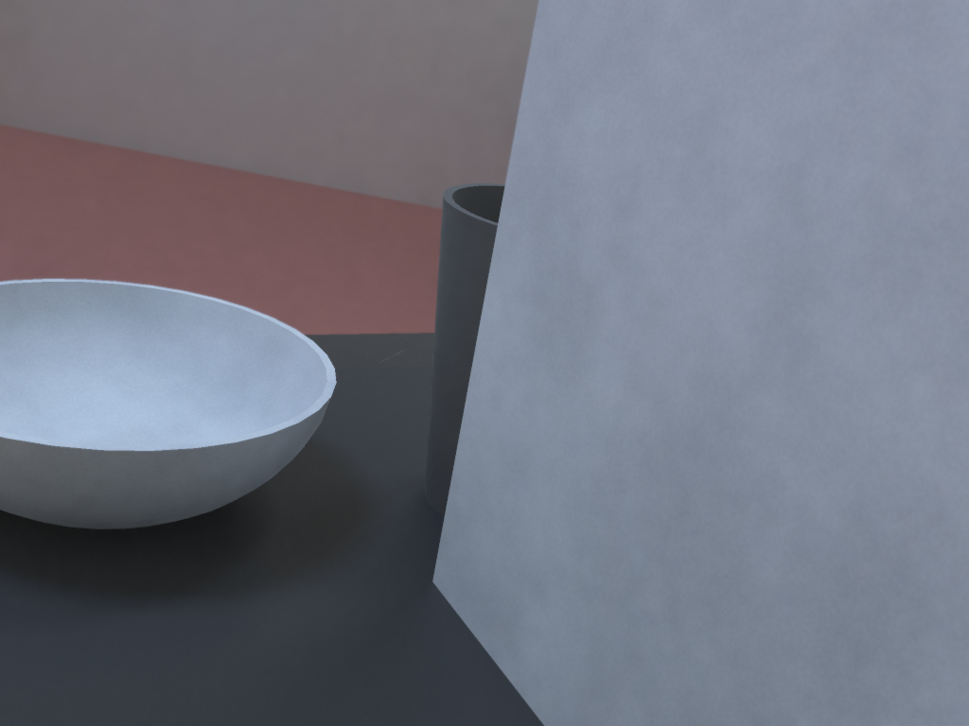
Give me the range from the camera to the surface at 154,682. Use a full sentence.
The distance between the lens and the surface at 154,682 is 31.9 centimetres.
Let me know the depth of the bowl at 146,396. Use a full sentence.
The bowl at 146,396 has a depth from the camera of 45.8 centimetres.
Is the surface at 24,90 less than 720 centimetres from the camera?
Yes.
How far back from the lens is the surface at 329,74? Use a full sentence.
The surface at 329,74 lies at roughly 369.9 centimetres from the camera.
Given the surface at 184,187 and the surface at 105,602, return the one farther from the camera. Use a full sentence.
Between the surface at 105,602 and the surface at 184,187, the one that lies farther from the camera is the surface at 184,187.
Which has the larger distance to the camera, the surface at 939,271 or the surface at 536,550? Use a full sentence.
Of the surface at 939,271 and the surface at 536,550, the one with the larger depth is the surface at 536,550.
